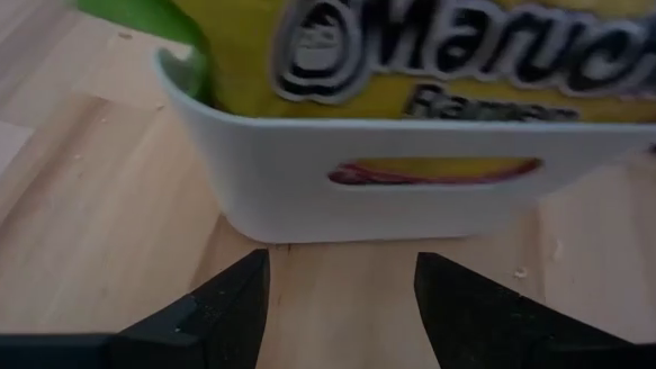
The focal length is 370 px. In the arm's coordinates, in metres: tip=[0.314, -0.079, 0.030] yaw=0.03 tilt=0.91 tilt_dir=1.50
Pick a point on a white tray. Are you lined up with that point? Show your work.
White tray: pixel (270, 156)
Spot straight below the gripper: (328, 305)
Gap right in the picture ≈ -0.025 m
Gap up in the picture ≈ 0.011 m
Picture right, in the arm's axes = (cos(yaw), sin(yaw)) = (cos(0.03), sin(0.03)) = (1.000, 0.030)
Picture up, in the arm's axes = (-sin(yaw), cos(yaw)) = (-0.030, 1.000)
Move = gap right · picture right + gap up · picture up = -0.025 · (1.000, 0.030) + 0.011 · (-0.030, 1.000) = (-0.025, 0.010) m
New position = tip + move = (0.314, -0.079) + (-0.025, 0.010) = (0.289, -0.069) m
Length of the move = √((-0.025)² + 0.010²) = 0.027 m
Lined up (within 0.02 m)? 0.027 ≥ 0.02, so no
